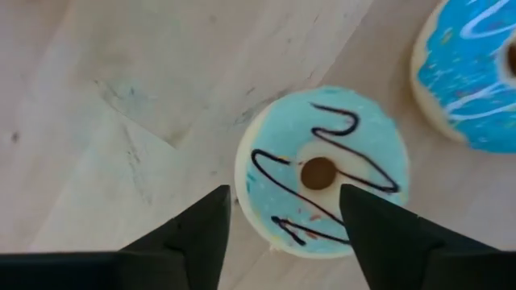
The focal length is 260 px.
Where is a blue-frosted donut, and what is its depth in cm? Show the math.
Location: (323, 122)
Opposite edges: (255, 228), (382, 112)
Apparent size = √((382 − 255)² + (228 − 112)²) = 172 px
True size ≈ 7.9 cm
Depth = focal length × true size / apparent size = 260 × 7.9 / 172 = 11.9 cm
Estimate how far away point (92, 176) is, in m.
0.15
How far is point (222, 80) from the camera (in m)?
0.14
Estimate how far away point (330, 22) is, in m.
0.14
